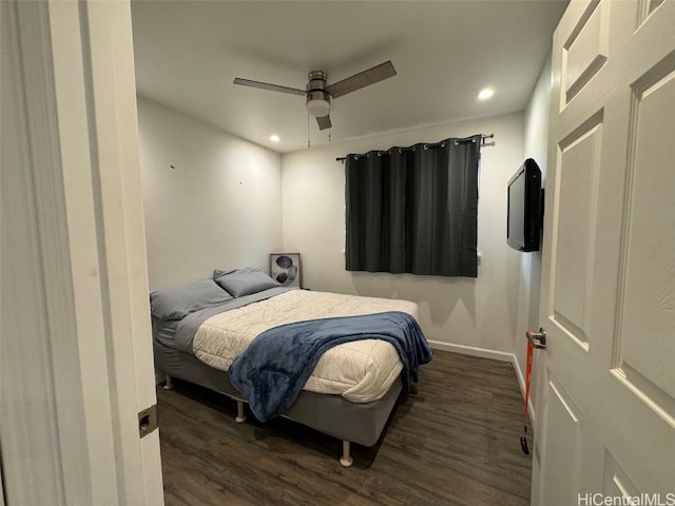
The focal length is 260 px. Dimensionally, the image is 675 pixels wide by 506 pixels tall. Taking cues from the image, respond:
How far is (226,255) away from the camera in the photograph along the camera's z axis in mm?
3332

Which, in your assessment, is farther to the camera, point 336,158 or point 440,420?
point 336,158

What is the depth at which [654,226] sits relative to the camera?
21.7 inches

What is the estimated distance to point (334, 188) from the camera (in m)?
3.77

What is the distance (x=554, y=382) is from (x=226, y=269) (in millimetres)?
3211

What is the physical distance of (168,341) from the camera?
7.67ft

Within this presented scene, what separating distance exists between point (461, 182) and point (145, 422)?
321 centimetres

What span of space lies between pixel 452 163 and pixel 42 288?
10.7 feet

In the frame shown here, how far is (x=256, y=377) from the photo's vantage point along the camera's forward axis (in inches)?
69.6

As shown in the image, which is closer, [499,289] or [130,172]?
[130,172]

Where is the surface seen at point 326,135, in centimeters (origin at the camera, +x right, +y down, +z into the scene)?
(-14, -151, 339)

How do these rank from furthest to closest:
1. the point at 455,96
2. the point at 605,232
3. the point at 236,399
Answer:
the point at 455,96 → the point at 236,399 → the point at 605,232

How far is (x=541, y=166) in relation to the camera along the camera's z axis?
1.93m

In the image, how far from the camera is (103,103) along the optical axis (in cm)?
48

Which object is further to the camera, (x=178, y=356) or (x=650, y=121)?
(x=178, y=356)

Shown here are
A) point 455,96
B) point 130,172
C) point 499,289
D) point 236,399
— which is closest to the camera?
point 130,172

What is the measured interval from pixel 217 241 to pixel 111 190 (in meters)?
2.92

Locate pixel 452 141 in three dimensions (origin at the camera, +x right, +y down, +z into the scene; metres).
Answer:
(1.29, -1.24, 2.95)

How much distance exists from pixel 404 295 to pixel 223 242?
94.0 inches

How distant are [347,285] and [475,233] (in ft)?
5.79

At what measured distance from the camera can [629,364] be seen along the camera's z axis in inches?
24.1

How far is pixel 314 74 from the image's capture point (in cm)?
203

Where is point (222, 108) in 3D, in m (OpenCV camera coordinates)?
(-1.16, -1.45, 2.65)
